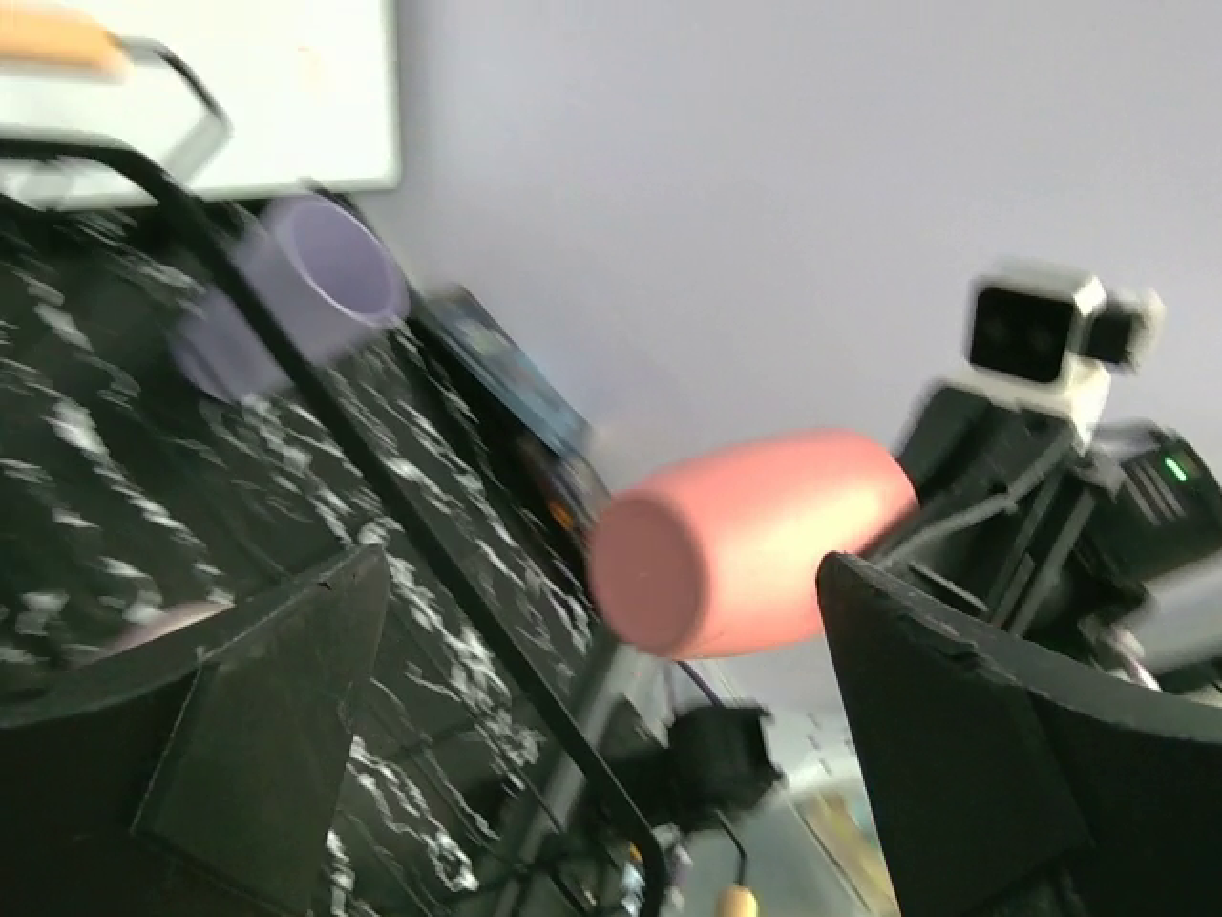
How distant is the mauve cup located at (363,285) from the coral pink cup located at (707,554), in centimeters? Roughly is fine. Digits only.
35
